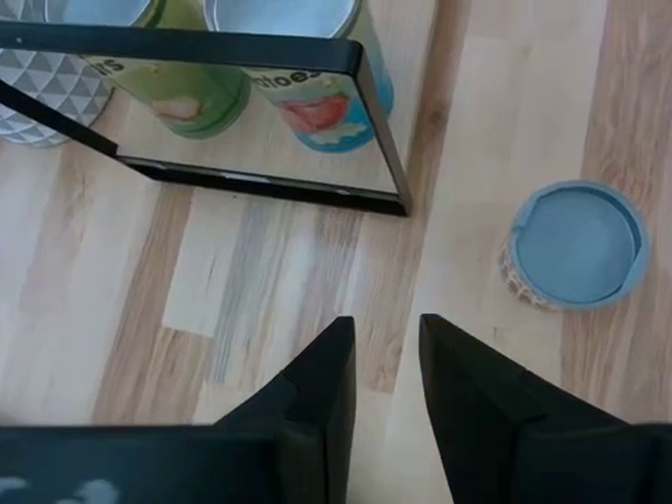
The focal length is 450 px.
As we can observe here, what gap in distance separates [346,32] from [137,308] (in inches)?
10.10

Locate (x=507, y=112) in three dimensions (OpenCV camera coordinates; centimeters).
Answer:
(11.4, -9.3, 30.0)

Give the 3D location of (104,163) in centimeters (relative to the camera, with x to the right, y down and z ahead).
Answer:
(-18.8, -7.2, 37.1)

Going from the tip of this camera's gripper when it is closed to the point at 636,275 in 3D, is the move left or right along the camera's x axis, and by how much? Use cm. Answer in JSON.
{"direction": "right", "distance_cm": 13.4}

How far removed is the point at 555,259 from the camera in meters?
0.230

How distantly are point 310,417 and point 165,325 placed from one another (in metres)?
0.302

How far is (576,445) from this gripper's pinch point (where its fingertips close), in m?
0.066

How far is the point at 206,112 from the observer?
27.3cm

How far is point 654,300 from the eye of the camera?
0.858ft

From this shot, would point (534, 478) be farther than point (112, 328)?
No

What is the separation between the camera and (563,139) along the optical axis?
11.38 inches

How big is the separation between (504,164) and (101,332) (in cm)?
31.7

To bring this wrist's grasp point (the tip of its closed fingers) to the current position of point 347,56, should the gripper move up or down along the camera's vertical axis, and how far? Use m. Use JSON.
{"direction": "up", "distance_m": 0.077}

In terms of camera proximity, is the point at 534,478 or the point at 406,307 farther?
the point at 406,307

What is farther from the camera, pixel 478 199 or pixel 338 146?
pixel 478 199

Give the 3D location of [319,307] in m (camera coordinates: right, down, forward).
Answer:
(-0.011, 0.038, 0.309)

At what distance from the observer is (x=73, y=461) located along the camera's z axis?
36 millimetres

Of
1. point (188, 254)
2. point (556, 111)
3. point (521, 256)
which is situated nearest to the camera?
point (521, 256)

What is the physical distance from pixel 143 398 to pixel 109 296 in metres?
0.082

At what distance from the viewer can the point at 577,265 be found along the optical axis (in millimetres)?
228

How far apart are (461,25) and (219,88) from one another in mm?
177

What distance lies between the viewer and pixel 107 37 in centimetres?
15.3

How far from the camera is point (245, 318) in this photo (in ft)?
1.052

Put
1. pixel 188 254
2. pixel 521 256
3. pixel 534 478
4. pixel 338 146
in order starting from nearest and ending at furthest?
pixel 534 478, pixel 521 256, pixel 338 146, pixel 188 254

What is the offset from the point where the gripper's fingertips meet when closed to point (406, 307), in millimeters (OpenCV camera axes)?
(34, 16, 186)

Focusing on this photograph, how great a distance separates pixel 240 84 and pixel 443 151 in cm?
13.9

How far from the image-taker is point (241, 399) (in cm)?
31.2
